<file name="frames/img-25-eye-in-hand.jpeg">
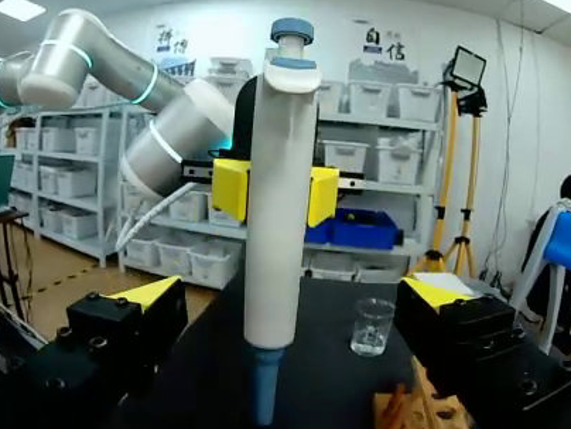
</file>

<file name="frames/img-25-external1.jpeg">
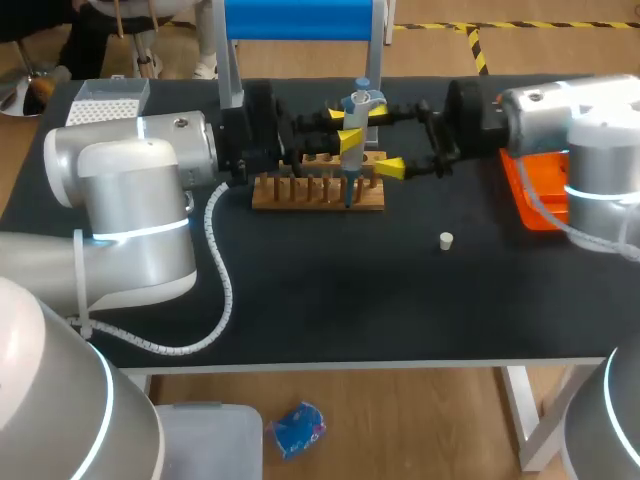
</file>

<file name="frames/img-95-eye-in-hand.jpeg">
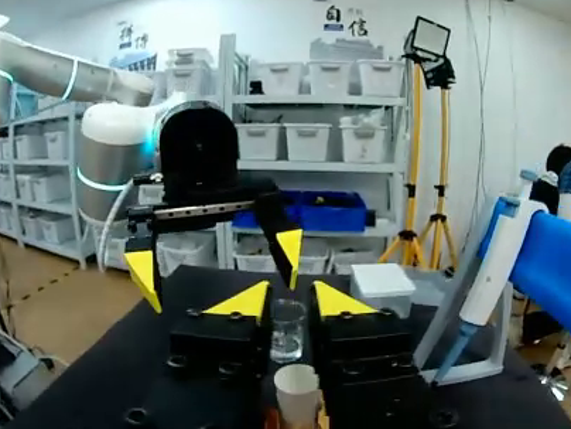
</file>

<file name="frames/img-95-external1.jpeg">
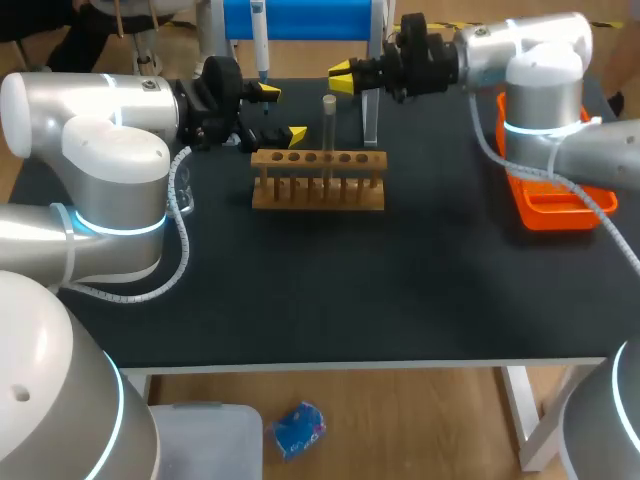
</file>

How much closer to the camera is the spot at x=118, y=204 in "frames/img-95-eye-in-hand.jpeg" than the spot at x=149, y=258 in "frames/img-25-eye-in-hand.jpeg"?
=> 1.81 meters
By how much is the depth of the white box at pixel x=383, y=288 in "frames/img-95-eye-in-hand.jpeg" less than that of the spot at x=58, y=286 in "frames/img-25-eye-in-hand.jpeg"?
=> 1.24 meters
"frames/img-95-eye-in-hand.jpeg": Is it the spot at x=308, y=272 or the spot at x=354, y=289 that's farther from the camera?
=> the spot at x=308, y=272
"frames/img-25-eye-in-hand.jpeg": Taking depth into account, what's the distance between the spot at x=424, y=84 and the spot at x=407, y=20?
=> 0.61 meters
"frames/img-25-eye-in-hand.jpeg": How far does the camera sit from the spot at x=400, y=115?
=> 1.75 meters
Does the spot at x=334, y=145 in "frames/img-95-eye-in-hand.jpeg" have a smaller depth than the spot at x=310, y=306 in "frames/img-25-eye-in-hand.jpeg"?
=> no
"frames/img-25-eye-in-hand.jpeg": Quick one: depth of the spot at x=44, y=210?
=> 2.47 meters
